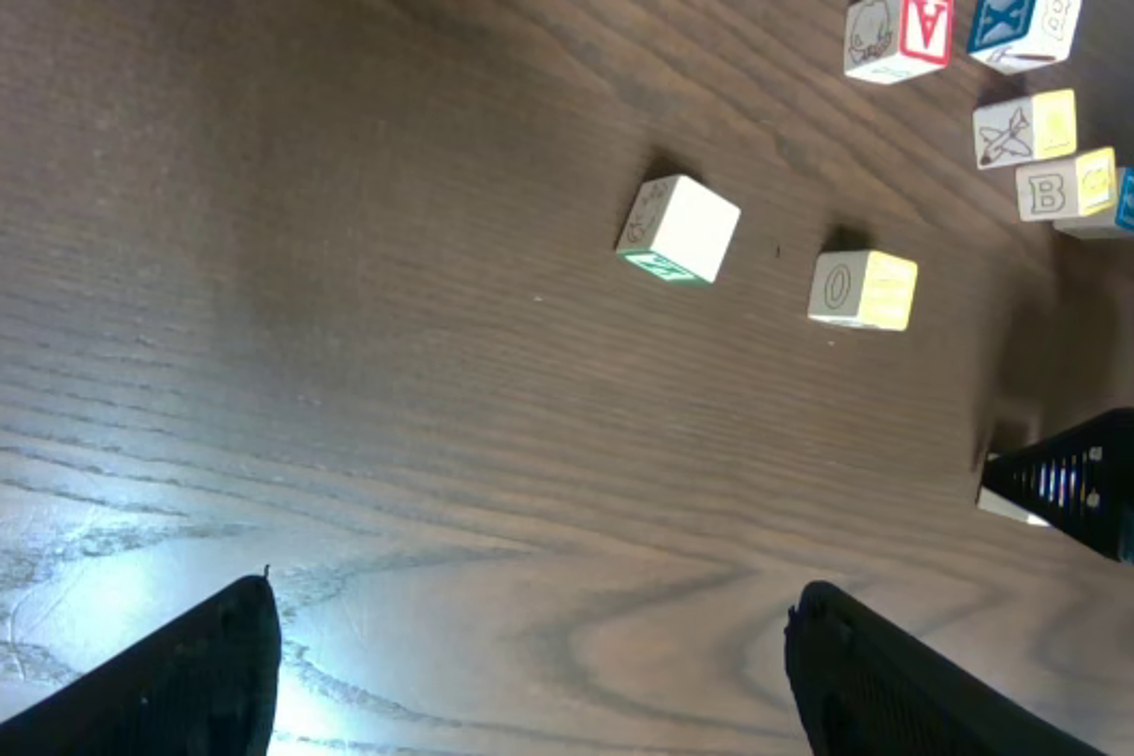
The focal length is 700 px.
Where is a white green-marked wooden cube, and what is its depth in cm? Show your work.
Location: (681, 222)
Opposite edges: (633, 211), (726, 248)
Size in the image = √((726 − 633)² + (248 − 211)²) = 100 px
True size ≈ 3.8 cm
Distance = focal length × true size / size in the image = 700 × 3.8 / 100 = 26.6 cm
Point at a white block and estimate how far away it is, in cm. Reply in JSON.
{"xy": [900, 24], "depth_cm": 28.4}
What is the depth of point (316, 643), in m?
0.250
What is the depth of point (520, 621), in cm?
28.0
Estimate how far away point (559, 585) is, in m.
0.285
